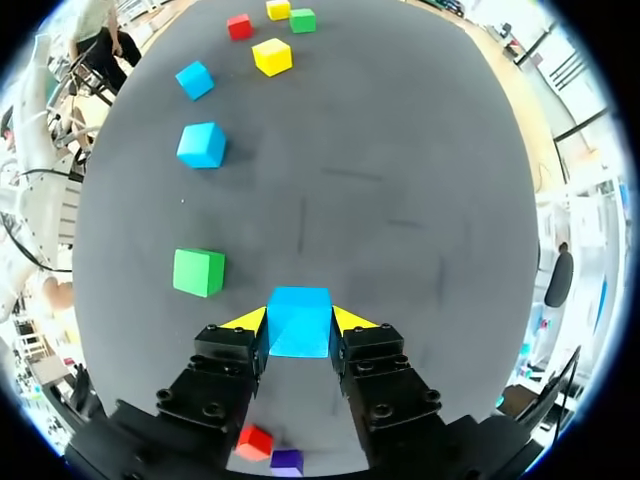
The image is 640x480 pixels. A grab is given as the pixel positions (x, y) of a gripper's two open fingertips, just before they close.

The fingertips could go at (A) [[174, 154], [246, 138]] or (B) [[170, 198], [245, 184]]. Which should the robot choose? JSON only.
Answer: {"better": "A", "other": "misses"}

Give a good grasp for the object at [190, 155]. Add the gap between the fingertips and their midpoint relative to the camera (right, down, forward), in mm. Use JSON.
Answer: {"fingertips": [[181, 134], [238, 171]], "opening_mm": 82, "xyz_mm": [-88, -73, 162]}

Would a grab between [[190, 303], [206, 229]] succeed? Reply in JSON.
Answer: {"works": true}

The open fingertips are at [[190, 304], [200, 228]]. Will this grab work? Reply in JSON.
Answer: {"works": true}

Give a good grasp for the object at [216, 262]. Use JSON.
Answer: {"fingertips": [[182, 237], [224, 308]]}

